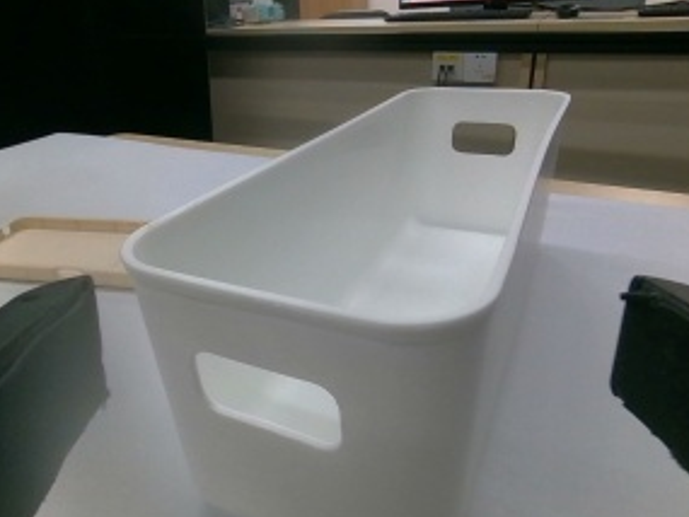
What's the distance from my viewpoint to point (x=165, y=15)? roughly 1.40 metres
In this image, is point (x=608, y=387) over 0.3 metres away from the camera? no
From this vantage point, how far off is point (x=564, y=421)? roughly 0.22 metres
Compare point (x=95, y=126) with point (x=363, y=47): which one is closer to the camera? point (x=363, y=47)
